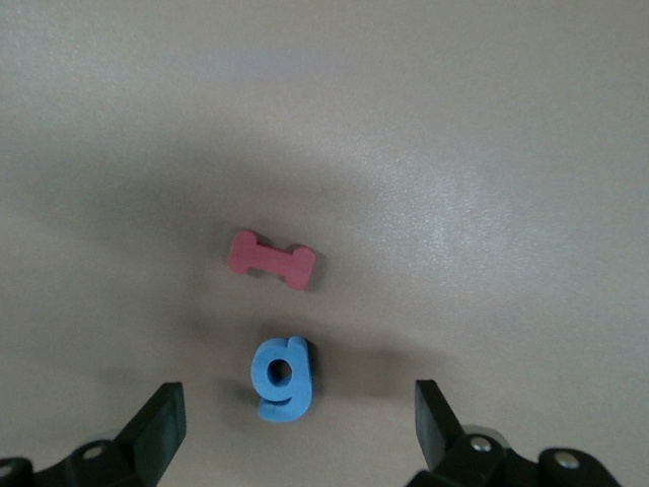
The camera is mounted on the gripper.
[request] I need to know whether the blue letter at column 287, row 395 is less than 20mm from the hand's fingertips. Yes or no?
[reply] Yes.
